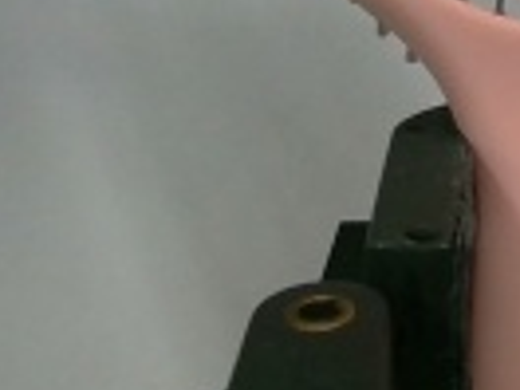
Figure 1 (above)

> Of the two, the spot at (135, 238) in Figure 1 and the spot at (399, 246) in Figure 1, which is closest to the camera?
spot at (399, 246) in Figure 1
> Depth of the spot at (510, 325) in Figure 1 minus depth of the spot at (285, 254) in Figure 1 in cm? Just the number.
-13.7
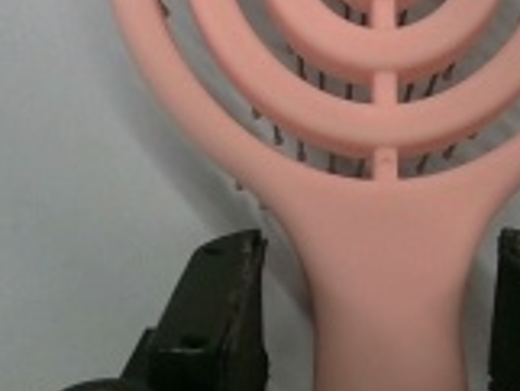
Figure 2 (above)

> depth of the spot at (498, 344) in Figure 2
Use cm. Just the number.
9.0
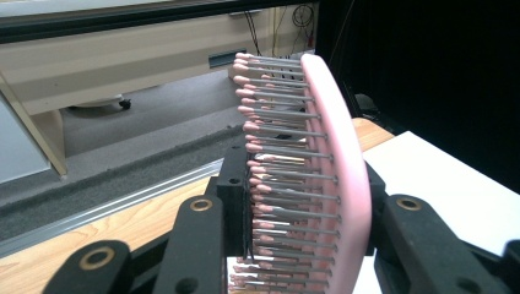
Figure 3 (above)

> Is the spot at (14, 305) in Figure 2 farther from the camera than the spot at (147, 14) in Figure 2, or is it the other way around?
spot at (14, 305) in Figure 2
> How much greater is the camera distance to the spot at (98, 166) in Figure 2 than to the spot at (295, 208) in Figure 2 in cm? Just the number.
3.6
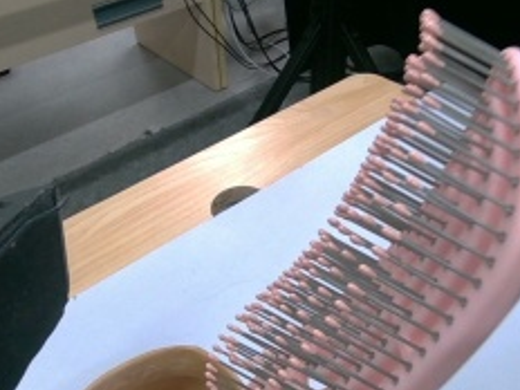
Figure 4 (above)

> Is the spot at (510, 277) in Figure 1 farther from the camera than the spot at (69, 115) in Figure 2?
No
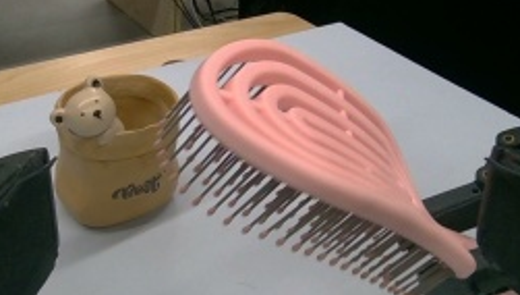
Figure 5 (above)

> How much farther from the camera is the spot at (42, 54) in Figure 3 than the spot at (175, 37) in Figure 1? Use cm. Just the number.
71.3
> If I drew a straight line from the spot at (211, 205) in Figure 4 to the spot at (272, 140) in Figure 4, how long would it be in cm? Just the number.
10.1
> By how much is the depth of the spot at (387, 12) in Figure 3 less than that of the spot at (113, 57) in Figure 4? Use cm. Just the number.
68.3
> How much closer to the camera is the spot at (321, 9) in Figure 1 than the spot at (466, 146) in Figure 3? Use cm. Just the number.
86.5
